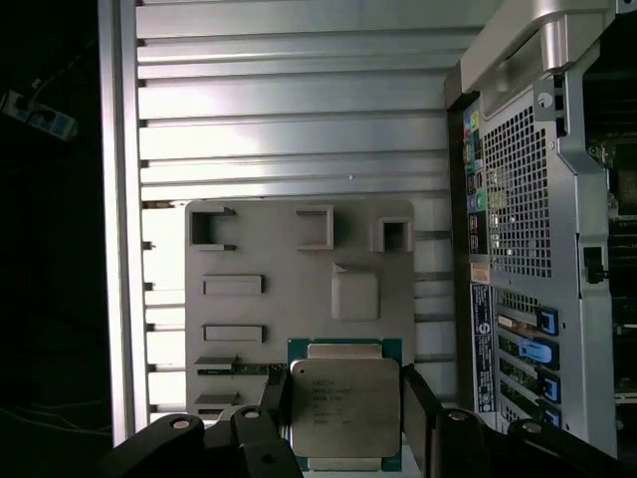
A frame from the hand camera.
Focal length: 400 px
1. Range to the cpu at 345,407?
150 mm
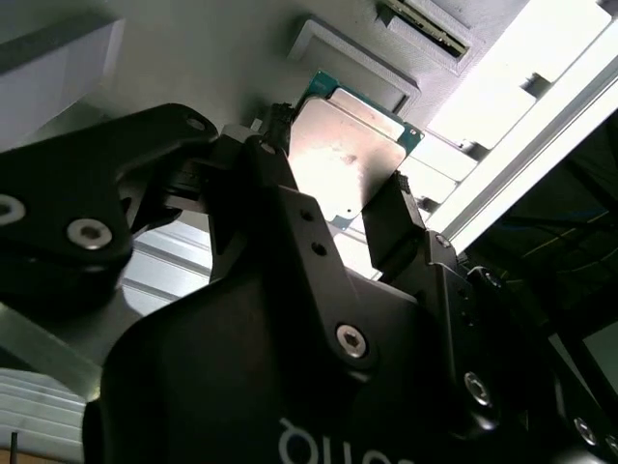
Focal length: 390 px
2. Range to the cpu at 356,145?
144 mm
